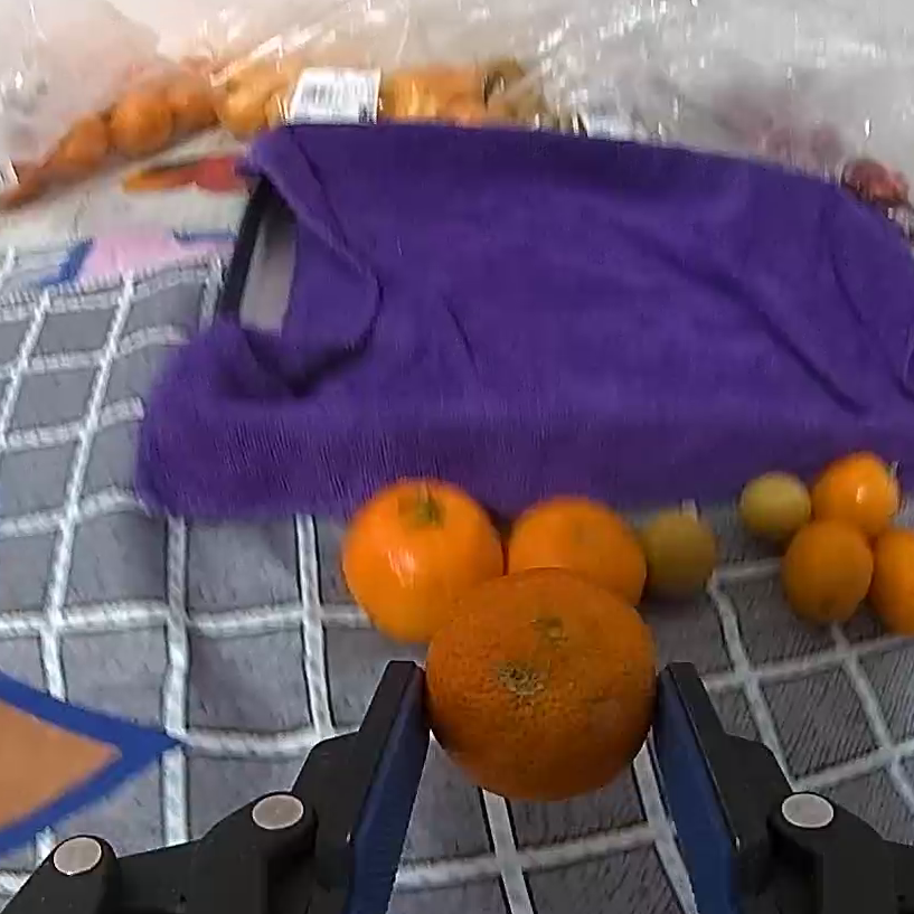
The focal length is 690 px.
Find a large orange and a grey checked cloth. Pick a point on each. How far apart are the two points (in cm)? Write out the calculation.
Large orange: at (539, 700), depth ≈ 9.7 cm
Grey checked cloth: at (126, 399), depth ≈ 21.1 cm
Offset across the image ≈ 16.0 cm
Depth offset = 21.1 - 9.7 = 11.4 cm
Distance = √(offset across the image² + depth offset²) = √(16.0² + 11.4²) = 19.6 cm
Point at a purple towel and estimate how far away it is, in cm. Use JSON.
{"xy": [575, 333], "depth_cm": 27.2}
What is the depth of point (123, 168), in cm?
30.4
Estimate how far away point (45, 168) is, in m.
0.275
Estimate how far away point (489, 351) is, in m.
0.256
